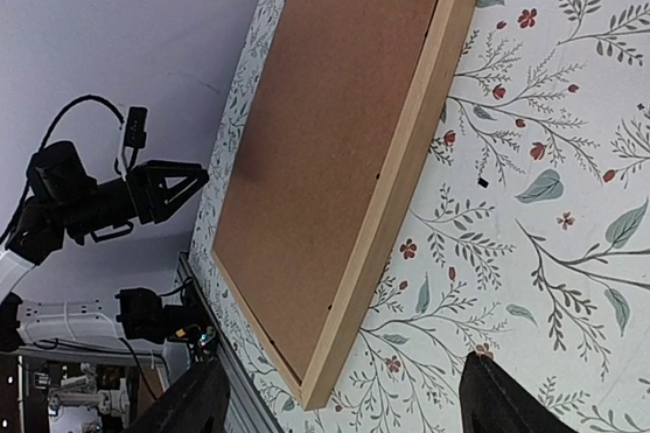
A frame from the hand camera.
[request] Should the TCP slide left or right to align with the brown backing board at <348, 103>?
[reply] right
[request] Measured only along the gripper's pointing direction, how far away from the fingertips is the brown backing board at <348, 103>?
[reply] 30.4 centimetres
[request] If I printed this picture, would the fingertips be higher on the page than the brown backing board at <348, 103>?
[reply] no
